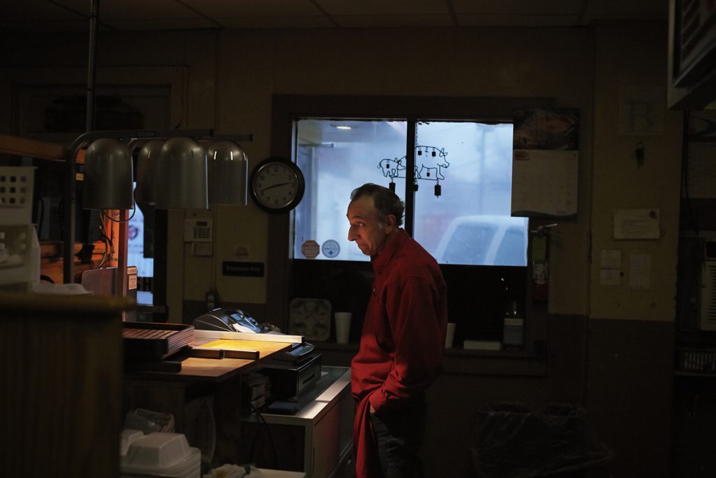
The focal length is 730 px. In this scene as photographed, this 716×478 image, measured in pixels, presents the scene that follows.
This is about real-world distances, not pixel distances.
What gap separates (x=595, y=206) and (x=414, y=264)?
72.2 inches

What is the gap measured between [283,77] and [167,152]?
2575mm

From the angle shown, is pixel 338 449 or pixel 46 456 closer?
pixel 46 456

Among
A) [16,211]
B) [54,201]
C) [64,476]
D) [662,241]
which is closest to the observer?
[64,476]

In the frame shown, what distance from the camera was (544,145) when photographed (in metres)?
4.20

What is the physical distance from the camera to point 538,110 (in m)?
4.21

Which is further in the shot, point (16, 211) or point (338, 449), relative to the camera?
point (338, 449)

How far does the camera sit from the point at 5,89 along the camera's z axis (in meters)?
4.84

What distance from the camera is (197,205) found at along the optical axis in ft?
6.64

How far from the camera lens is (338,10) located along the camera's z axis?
404cm

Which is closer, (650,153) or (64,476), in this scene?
(64,476)

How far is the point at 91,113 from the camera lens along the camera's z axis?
2391 mm

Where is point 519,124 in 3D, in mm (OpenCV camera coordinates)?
(937, -662, 4230)

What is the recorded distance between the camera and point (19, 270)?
1.62 meters

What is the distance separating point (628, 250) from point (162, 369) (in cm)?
305

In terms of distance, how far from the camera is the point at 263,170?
446 cm

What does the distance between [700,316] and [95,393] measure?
3.64m

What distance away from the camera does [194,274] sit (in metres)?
4.56

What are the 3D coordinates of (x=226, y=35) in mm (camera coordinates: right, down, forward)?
(-819, -1264, 4523)

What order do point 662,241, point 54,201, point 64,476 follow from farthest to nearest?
point 662,241, point 54,201, point 64,476

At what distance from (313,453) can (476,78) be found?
2.56 meters

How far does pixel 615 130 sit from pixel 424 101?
1.10 m

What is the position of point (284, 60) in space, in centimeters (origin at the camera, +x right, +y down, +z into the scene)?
(-45, -110, 447)
